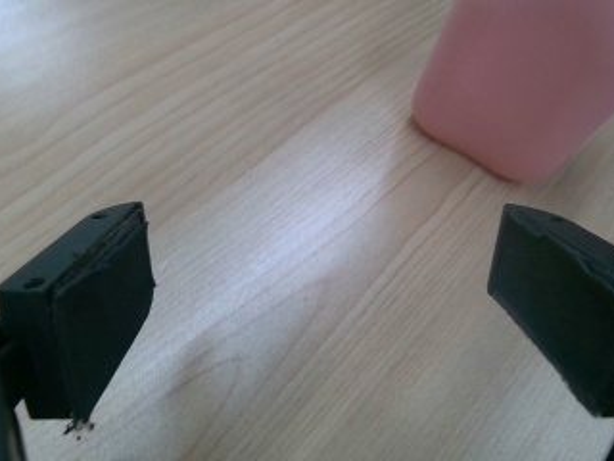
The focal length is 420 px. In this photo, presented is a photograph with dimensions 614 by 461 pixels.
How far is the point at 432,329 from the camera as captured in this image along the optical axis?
0.145 meters

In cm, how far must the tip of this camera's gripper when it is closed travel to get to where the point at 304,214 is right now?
5.1

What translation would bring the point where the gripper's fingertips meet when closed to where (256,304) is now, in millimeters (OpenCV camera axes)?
(-24, 23, 30)

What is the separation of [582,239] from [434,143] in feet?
0.383

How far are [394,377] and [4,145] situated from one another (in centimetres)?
17.2

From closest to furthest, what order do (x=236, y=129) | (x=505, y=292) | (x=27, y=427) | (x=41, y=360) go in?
(x=41, y=360)
(x=505, y=292)
(x=27, y=427)
(x=236, y=129)

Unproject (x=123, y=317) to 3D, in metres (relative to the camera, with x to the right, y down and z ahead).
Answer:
(-0.036, 0.017, 0.080)

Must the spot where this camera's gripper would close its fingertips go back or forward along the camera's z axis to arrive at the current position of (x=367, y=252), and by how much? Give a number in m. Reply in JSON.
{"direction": "forward", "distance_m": 0.045}

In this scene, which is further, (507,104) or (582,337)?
(507,104)

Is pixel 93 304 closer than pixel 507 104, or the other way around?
pixel 93 304

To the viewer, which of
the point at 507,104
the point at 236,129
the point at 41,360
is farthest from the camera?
the point at 236,129

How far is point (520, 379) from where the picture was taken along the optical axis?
14.0 centimetres

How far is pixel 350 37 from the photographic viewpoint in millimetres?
218

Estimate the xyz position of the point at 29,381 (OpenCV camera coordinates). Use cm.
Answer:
(-4.3, 2.4, 6.3)

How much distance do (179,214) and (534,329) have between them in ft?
0.396

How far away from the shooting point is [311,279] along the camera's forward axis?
0.149 metres

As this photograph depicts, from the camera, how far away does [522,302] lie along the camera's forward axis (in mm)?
87

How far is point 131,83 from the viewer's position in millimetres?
185

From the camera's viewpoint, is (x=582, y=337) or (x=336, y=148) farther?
(x=336, y=148)

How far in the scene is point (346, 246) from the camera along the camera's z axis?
15.7 centimetres

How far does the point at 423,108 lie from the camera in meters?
0.176

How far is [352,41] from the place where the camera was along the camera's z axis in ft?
0.711

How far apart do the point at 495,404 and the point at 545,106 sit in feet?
0.334

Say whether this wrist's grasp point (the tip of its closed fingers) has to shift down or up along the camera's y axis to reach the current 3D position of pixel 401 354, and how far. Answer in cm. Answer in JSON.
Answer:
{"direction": "down", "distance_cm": 3.9}

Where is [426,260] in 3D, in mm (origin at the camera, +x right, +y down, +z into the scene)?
(45, 11, 158)

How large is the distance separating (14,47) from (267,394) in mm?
194
